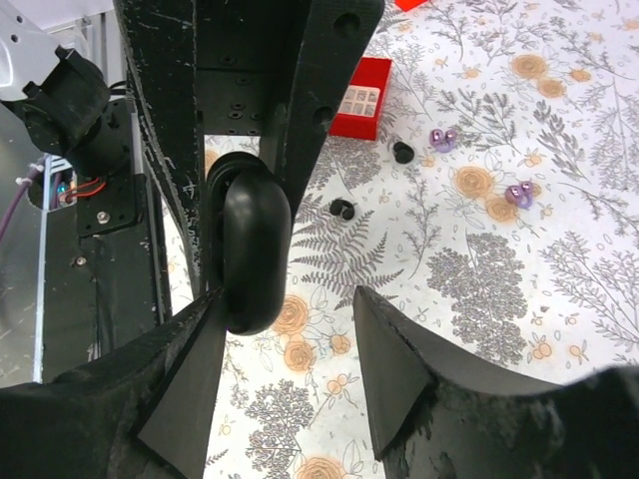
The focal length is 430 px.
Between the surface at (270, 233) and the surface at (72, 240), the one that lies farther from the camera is the surface at (72, 240).
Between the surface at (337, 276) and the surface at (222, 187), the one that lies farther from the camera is the surface at (337, 276).
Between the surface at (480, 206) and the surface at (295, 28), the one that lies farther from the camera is the surface at (480, 206).
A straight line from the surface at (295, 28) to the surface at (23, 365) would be 44.3 centimetres long.
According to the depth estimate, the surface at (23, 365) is 41.0 centimetres from the camera.
